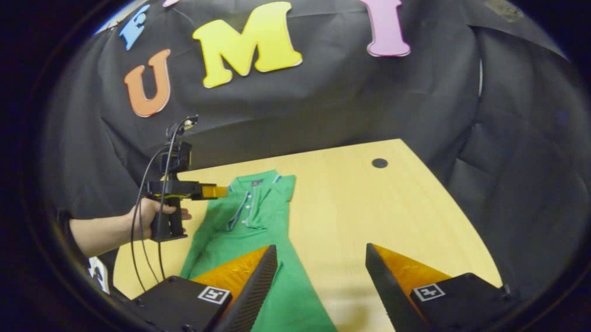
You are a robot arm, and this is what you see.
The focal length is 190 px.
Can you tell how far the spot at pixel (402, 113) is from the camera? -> approx. 57.9 cm
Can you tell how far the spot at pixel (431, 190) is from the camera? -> approx. 40.9 cm
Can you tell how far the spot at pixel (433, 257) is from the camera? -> approx. 25.6 cm
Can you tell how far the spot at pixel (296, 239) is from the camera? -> approx. 39.5 cm
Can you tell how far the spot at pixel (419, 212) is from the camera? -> approx. 36.6 cm
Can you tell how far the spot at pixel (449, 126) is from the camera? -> approx. 57.1 cm
